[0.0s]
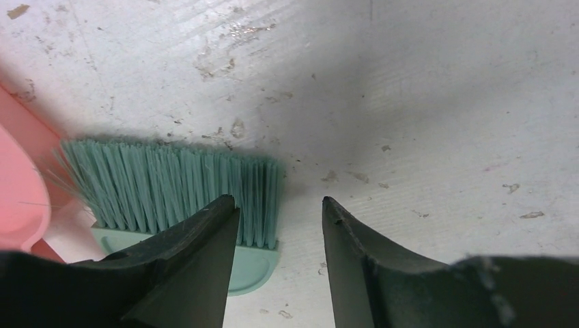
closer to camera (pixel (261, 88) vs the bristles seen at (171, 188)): Pixel (261, 88).
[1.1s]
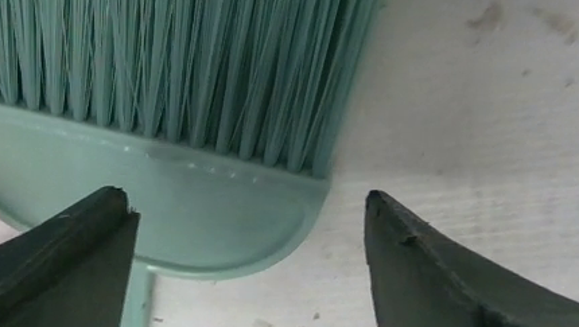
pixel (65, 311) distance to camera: 101 mm.
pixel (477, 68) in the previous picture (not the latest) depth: 127 mm.
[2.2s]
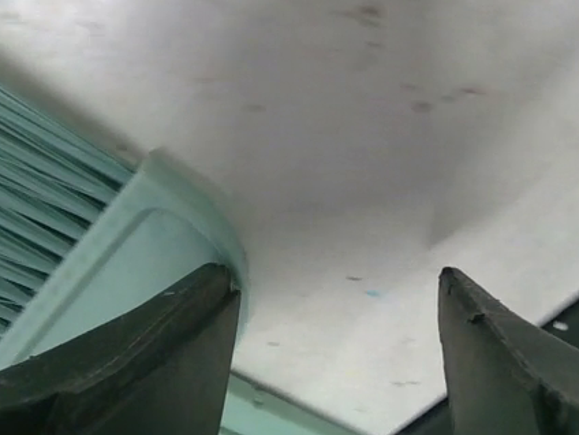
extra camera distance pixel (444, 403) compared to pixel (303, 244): 39 mm.
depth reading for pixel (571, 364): 80 mm.
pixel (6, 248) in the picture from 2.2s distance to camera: 154 mm.
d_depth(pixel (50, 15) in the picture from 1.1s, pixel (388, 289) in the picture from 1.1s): 23 mm.
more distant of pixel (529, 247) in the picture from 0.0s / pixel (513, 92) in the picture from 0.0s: Pixel (529, 247) in the picture from 0.0s.
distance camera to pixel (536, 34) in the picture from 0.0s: 118 mm.
